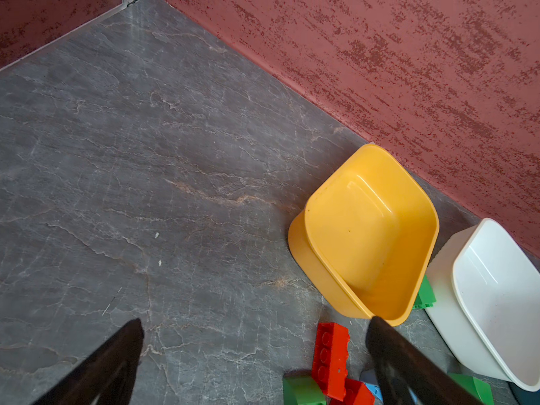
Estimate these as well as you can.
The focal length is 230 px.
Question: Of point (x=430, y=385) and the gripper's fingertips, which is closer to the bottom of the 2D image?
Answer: point (x=430, y=385)

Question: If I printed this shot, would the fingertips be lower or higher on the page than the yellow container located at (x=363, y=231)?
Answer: lower

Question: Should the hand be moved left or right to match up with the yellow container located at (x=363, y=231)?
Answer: right

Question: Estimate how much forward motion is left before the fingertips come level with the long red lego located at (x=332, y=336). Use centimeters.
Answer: 9.8 centimeters

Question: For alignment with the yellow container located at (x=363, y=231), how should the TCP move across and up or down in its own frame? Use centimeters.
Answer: 18.0 centimeters to the right; 11.8 centimeters down

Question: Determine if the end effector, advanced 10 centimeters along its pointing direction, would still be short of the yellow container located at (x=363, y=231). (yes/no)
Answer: yes

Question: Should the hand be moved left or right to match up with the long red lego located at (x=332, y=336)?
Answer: right

